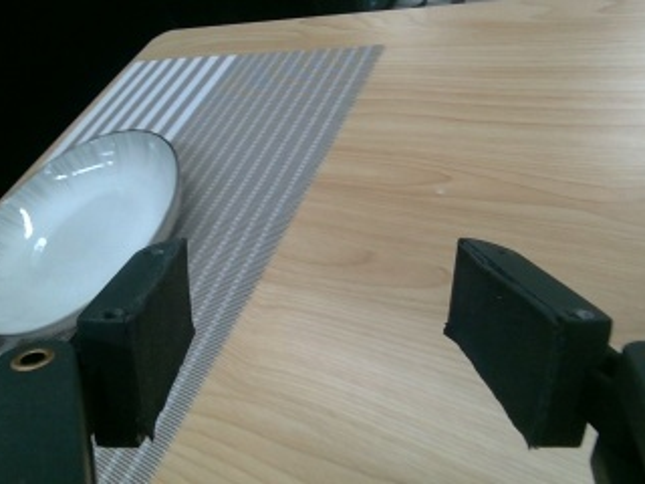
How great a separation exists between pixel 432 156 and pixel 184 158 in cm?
19.3

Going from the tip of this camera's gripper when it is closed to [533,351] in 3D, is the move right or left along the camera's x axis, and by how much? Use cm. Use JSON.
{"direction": "right", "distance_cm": 3.5}

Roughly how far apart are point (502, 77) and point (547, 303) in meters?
0.26

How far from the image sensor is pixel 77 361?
2.50 inches

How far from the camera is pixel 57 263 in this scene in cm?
31.5

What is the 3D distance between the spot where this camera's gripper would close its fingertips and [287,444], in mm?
118

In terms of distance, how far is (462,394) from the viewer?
0.19 m

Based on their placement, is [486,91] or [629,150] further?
[486,91]

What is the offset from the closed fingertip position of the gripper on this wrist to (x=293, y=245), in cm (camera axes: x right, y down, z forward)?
(-1.7, -0.5, 14.8)

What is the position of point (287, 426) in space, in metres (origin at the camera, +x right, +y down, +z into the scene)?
(-0.016, 0.084, 0.199)

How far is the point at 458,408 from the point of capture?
0.606 feet

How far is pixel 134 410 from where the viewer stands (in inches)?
2.70

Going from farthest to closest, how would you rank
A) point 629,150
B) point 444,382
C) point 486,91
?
point 486,91 → point 629,150 → point 444,382

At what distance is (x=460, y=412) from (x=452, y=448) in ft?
0.05

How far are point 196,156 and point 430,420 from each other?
0.26 m

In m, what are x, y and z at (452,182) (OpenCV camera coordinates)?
(0.073, -0.034, 0.255)

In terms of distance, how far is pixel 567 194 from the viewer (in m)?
0.23

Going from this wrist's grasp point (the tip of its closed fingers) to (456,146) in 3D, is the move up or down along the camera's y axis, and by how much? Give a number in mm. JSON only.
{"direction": "up", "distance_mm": 64}

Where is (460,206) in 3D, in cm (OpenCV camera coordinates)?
(7.4, -1.9, 24.3)

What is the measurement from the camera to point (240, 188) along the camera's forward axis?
0.997ft

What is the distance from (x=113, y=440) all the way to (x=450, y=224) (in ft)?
0.66

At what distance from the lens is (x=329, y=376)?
0.682ft

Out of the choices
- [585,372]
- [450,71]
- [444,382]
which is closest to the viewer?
[585,372]

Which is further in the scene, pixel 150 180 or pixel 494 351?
pixel 150 180

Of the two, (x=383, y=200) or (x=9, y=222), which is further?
(x=9, y=222)

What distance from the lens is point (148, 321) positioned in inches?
2.84

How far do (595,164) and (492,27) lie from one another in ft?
0.50
